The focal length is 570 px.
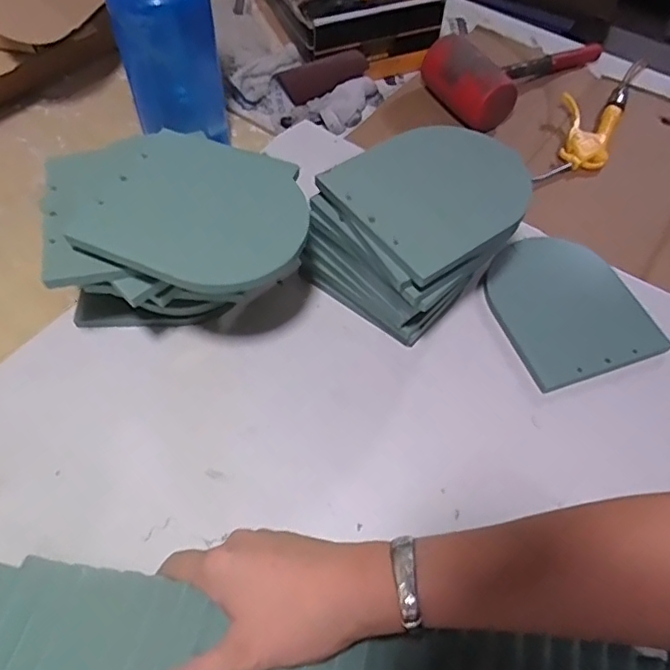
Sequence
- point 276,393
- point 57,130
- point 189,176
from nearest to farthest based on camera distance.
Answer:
point 189,176 → point 276,393 → point 57,130

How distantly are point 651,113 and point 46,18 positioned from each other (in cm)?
82.8

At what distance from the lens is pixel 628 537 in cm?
26.7

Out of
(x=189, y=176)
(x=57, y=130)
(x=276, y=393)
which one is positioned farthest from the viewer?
(x=57, y=130)

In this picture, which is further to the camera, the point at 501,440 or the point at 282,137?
the point at 282,137

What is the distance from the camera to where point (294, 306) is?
1.982 ft

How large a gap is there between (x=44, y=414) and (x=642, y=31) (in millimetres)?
2184

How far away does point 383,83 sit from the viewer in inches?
34.34

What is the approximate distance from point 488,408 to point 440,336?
0.090m

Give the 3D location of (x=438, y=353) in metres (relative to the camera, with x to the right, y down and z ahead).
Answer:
(0.106, 0.019, 0.585)

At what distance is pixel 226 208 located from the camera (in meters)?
0.477

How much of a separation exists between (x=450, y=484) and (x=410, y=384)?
0.343 feet

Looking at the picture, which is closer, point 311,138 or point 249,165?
point 249,165

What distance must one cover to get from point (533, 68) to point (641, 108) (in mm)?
170

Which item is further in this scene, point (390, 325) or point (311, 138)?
point (311, 138)

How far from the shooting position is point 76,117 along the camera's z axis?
2.538 feet

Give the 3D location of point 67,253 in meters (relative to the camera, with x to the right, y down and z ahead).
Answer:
(-0.219, -0.067, 0.466)

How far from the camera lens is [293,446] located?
519 mm

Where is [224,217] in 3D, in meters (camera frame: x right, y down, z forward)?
(-0.091, -0.097, 0.472)

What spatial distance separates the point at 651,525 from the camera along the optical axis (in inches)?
10.40

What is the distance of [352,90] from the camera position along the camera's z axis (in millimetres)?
793

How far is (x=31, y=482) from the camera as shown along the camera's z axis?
1.597 feet

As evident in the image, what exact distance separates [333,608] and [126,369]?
1.118 feet
